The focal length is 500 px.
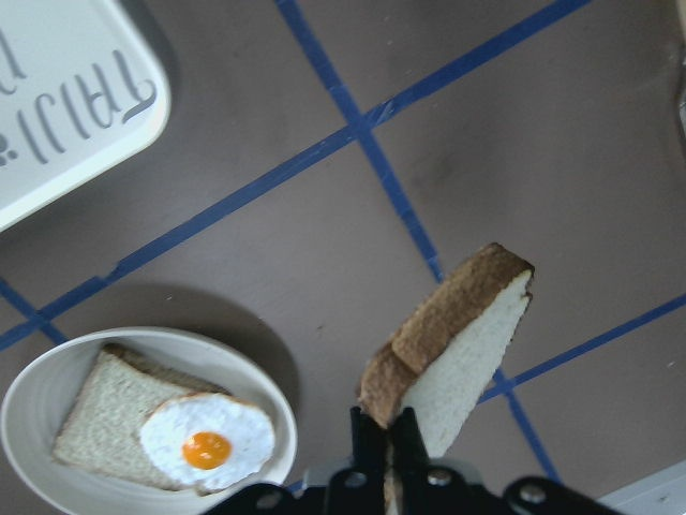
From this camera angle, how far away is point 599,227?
336 millimetres

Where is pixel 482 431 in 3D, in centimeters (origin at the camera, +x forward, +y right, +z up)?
(41.5, 11.5, -14.5)

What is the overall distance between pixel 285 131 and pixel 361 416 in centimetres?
18.7

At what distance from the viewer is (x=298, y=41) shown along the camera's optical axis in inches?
10.47

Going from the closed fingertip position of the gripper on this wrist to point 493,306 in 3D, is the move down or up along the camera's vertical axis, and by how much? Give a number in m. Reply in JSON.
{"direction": "up", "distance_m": 0.042}

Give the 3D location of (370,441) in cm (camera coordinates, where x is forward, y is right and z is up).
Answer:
(13.4, 0.7, -5.0)

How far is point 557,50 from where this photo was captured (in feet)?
0.920

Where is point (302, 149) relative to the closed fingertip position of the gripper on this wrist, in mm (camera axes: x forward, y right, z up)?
(132, -37, 121)

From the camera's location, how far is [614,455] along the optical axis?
44.5cm

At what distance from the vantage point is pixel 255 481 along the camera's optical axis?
1.340ft

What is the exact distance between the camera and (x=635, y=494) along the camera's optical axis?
469 mm

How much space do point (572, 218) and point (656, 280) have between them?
3.59 inches

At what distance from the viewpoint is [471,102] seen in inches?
11.38

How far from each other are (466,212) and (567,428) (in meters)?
0.230

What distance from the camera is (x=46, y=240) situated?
30.4 centimetres

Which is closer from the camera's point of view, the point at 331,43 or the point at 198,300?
the point at 331,43

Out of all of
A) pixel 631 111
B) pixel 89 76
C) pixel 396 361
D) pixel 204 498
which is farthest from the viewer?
pixel 204 498

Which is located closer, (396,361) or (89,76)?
(396,361)

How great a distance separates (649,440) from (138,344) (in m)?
0.435

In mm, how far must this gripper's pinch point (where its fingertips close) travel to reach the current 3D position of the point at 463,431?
281

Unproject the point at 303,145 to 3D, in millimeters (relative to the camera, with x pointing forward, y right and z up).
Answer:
(292, -24, 66)

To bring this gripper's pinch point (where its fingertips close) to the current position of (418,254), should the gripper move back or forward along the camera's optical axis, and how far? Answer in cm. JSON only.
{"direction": "forward", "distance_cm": 17.2}

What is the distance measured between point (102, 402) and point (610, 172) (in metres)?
0.370

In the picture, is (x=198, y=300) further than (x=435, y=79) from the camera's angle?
Yes

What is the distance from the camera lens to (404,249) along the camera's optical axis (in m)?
0.329

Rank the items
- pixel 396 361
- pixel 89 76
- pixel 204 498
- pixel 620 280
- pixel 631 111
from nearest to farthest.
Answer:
pixel 396 361 → pixel 89 76 → pixel 631 111 → pixel 620 280 → pixel 204 498

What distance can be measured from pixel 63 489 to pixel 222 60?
1.099ft
